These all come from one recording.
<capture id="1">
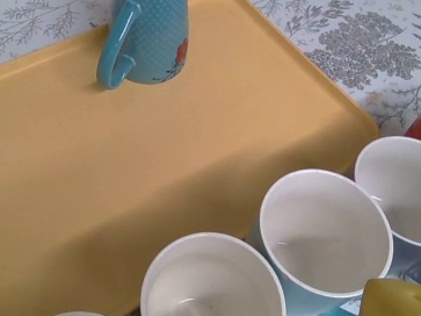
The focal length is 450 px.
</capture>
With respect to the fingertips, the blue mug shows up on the left side of the frame.
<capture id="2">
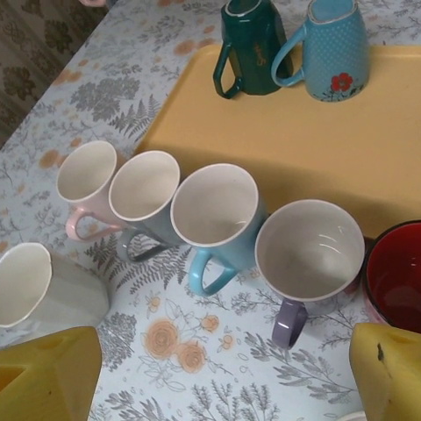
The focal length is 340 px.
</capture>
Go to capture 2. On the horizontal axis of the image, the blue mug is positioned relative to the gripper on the right.
